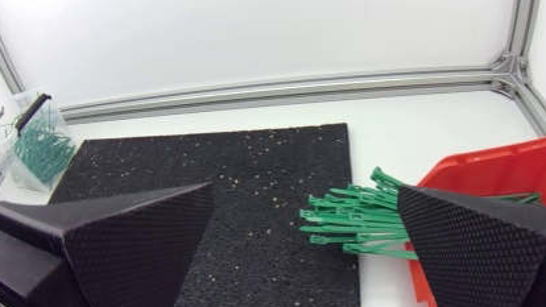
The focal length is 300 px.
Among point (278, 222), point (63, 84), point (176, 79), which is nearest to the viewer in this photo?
point (278, 222)

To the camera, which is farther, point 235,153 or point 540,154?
point 235,153

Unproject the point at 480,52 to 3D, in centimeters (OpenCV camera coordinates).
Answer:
(41.6, -19.5, 47.2)

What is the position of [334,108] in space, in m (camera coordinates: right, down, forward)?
(0.114, -0.083, 0.544)

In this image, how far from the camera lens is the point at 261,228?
38.9 centimetres

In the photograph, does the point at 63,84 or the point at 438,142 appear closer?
the point at 438,142

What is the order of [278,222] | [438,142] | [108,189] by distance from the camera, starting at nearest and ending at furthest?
[278,222] → [438,142] → [108,189]

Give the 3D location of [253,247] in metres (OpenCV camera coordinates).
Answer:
(-0.026, 0.120, 0.372)

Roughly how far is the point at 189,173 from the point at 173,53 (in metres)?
0.264

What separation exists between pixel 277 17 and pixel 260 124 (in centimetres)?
19.9

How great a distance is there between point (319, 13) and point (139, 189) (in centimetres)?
44.2

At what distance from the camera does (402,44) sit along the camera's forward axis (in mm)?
500

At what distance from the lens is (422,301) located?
0.239m

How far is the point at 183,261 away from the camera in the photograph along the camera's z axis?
87mm

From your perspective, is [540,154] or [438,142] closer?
[540,154]

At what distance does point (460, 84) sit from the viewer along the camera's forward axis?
19.68 inches

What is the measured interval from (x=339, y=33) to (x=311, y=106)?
148mm

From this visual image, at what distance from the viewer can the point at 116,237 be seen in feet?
0.190

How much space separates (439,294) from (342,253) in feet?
0.925

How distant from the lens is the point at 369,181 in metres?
0.414

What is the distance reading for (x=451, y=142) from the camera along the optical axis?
42.5 centimetres

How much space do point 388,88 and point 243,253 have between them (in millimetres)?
395

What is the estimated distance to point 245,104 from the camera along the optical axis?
596 millimetres
